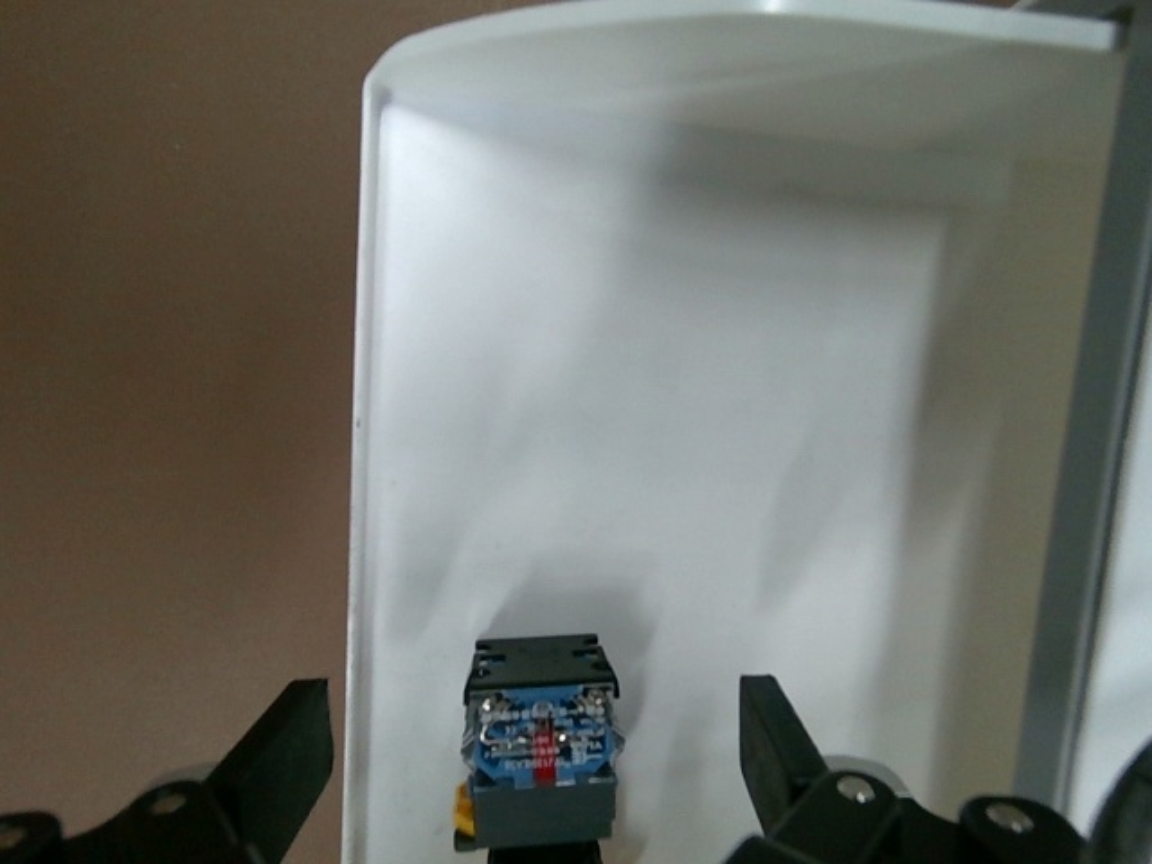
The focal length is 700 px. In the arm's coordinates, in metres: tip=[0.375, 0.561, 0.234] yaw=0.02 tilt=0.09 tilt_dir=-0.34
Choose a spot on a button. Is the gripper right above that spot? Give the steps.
Button: pixel (542, 738)
Spot straight below the gripper: (534, 688)
Error right in the picture ≈ 0.001 m
Error up in the picture ≈ -0.008 m
Picture right, in the arm's axes = (cos(yaw), sin(yaw)) = (cos(0.02), sin(0.02)) = (1.000, 0.020)
Picture up, in the arm's axes = (-sin(yaw), cos(yaw)) = (-0.020, 1.000)
Move = error right × picture right + error up × picture up = 0.001 × (1.000, 0.020) + (-0.008) × (-0.020, 1.000) = (0.001, -0.008) m
Target = tip + move = (0.375, 0.561) + (0.001, -0.008) = (0.376, 0.553) m
Length of the move = √(0.001² + (-0.008)²) = 0.008 m
Lined up (within 0.02 m)? 0.008 < 0.02, so yes
